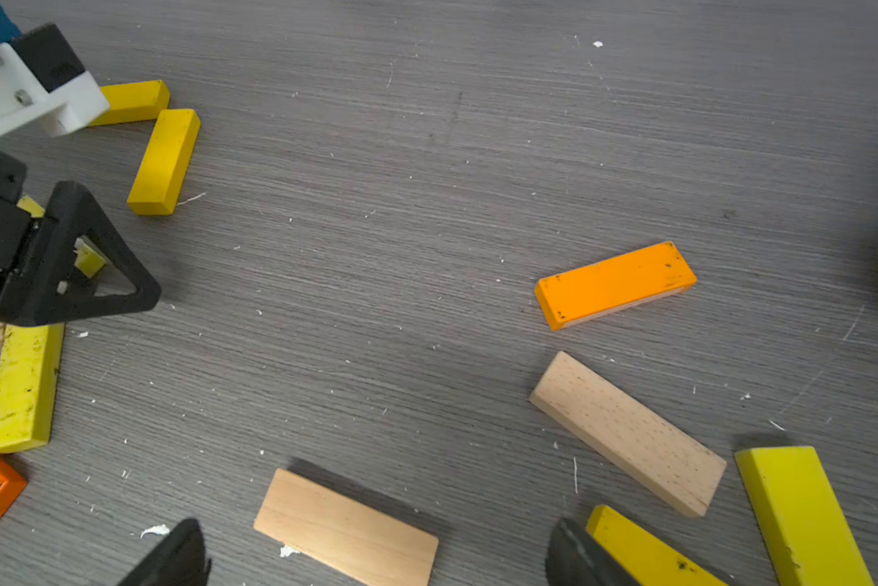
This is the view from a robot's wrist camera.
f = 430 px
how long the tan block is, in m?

0.089

